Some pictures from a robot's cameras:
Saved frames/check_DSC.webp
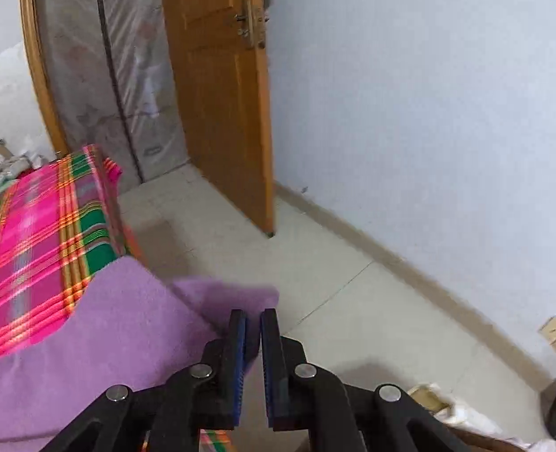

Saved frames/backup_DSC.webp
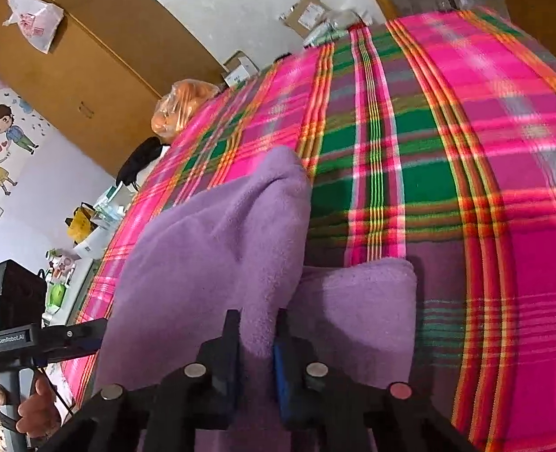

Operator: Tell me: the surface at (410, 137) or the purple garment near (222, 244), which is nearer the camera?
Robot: purple garment near (222, 244)
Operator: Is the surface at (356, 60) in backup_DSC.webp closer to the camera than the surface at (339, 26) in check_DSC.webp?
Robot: Yes.
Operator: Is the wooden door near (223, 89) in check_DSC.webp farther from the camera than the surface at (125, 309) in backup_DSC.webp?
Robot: Yes.
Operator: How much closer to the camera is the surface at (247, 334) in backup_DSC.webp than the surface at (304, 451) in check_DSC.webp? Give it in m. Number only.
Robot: 0.470
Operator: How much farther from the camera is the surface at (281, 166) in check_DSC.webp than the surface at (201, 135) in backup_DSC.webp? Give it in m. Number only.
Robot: 0.954
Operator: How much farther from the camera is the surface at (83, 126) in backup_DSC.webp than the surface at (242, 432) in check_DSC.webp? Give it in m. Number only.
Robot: 0.556
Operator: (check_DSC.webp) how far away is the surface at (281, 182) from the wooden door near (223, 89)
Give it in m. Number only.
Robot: 0.628
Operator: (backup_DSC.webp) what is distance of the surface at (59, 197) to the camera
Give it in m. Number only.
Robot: 1.237
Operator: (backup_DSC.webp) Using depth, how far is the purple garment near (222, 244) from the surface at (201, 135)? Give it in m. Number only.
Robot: 0.407
